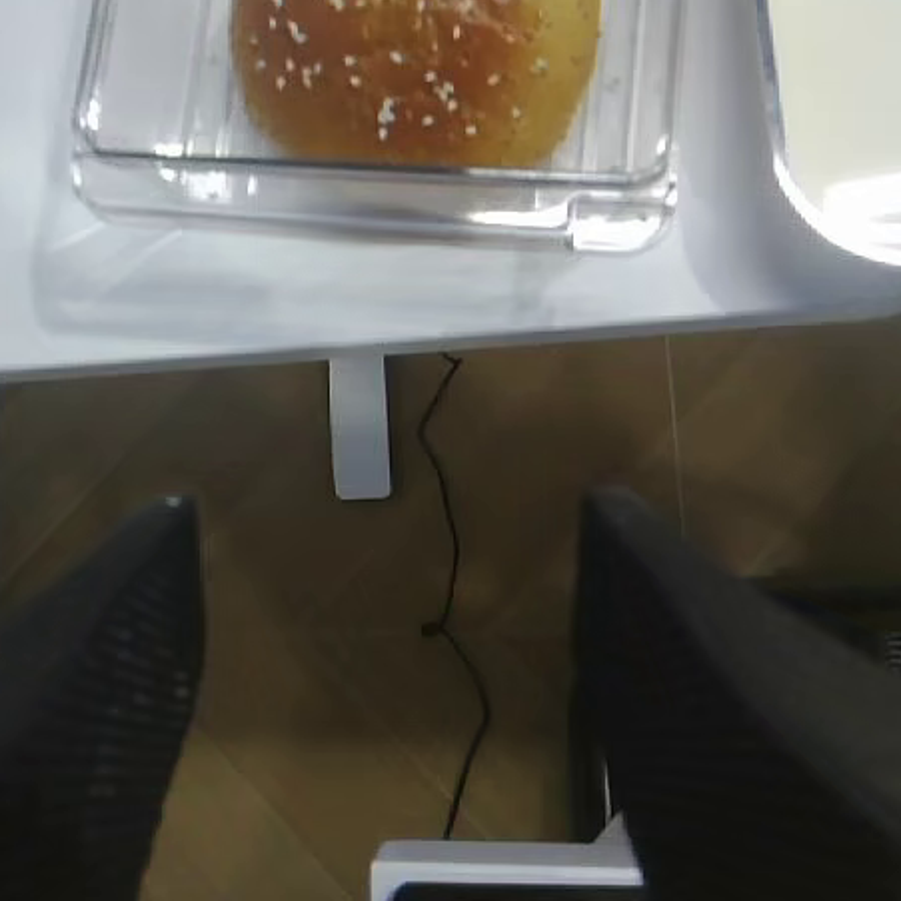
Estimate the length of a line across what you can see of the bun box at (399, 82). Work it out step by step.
True size: about 16.6 cm
Edges: (82, 64), (673, 99)
Apparent size = sqrt((673 - 82)^2 + (99 - 64)^2) = 592 px
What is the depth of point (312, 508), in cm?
112.0
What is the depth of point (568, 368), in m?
1.090
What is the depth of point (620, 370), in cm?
107.9
